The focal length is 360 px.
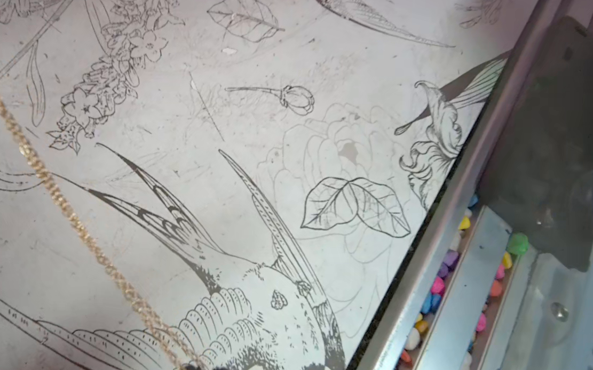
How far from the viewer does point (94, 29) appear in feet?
0.588

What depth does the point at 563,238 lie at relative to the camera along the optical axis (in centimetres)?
26.0

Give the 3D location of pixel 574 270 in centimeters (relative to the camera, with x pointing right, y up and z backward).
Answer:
(15.8, -4.7, -26.1)

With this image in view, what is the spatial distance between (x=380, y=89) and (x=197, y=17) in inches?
4.96

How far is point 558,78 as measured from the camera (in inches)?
11.35

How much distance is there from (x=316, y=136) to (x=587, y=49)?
0.255 metres

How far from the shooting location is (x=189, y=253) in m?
0.164

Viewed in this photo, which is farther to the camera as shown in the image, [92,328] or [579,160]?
[579,160]

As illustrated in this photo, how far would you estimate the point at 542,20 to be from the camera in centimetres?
35.2

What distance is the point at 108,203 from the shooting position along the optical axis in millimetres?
154

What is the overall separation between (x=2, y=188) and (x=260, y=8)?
18.3 cm

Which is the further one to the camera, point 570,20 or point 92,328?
point 570,20

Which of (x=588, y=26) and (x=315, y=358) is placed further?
(x=588, y=26)

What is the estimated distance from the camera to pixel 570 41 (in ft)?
1.119

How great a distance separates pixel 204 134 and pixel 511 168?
195 mm

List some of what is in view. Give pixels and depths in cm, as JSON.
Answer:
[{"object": "desk", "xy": [266, 93], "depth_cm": 21.5}]

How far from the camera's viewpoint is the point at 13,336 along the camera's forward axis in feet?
0.398

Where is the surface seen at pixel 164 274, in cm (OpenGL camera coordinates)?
(-6.1, -3.9, -15.6)
